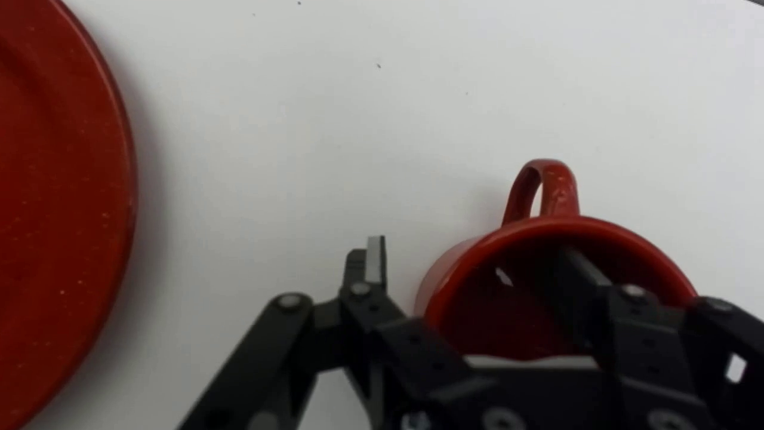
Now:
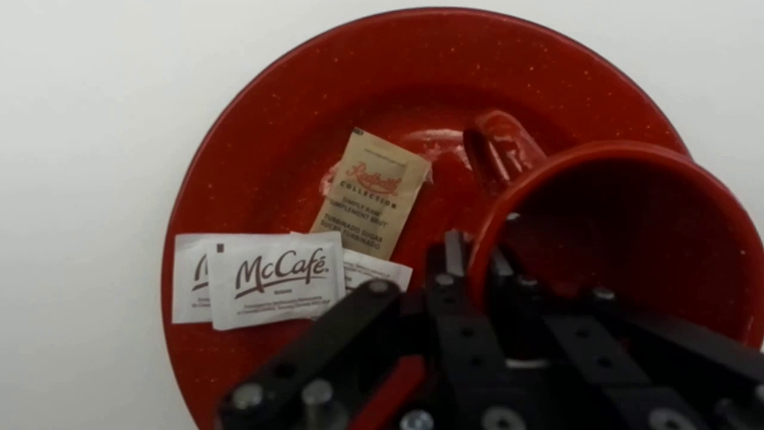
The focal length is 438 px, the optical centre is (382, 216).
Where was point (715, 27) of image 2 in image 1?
[267, 71]
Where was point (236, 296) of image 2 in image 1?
out of view
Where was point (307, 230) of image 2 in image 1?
out of view
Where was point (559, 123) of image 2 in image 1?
[49, 94]
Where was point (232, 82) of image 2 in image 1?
out of view
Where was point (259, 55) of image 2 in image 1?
out of view
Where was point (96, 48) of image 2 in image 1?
out of view
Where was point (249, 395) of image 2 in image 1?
on the gripper
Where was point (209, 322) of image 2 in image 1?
out of view
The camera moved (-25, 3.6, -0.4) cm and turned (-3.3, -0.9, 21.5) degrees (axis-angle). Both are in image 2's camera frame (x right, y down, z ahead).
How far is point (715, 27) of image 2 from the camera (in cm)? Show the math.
Same point in image 1: (267, 71)
Lens distortion: small
With the camera's turn undone = (267, 71) rotated by (3.3, 0.9, -21.5) degrees = (222, 96)
Shift in x = 222 − 715 = -493 px
Pixels from centre = 222 − 382 = -160 px
Depth = (focal length × move right − pixels from centre × move ahead) ÷ shift = (438 × (-25) − (-160) × (-0.4)) ÷ (-493) = (-10950 − 64) ÷ (-493) = -11014 ÷ (-493) = 22.3 cm
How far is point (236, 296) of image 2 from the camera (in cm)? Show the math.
Same point in image 1: out of view, so can't triangulate
Estimated depth ≈ 20.4 cm
